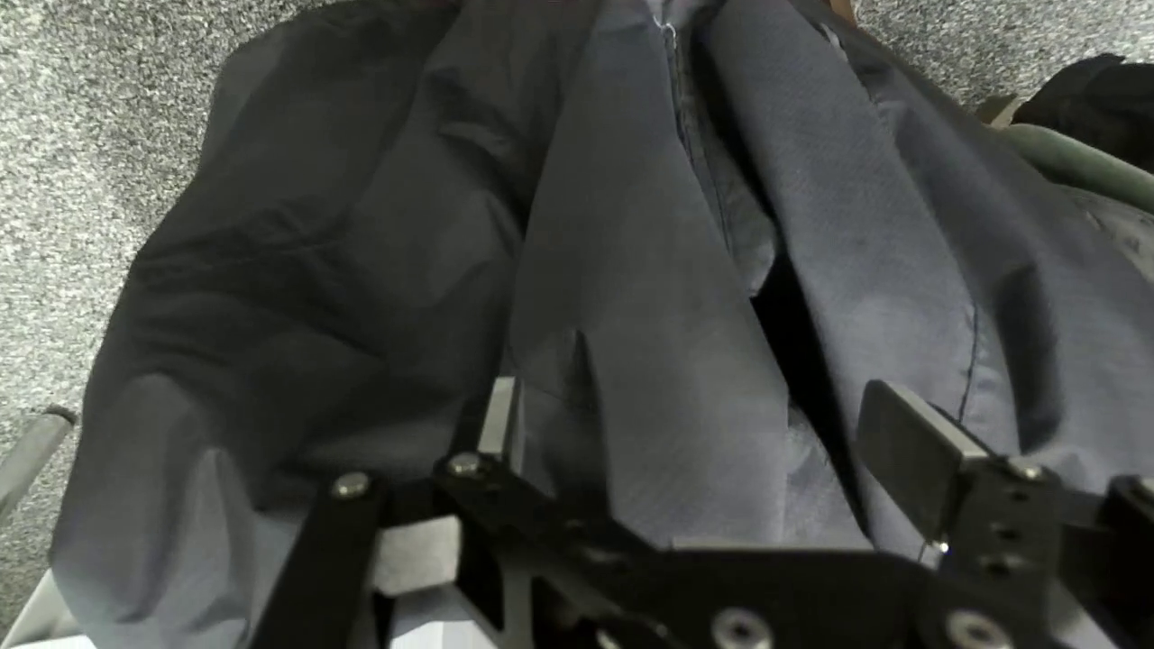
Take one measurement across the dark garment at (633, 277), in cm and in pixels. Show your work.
Physical size ≈ 34.7 cm
Opposite edges: (100, 351), (1080, 216)
Apparent size = sqrt((1080 - 100)^2 + (351 - 216)^2) = 989 px
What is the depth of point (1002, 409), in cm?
17.9
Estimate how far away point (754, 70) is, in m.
0.206
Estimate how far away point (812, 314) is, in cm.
18.1
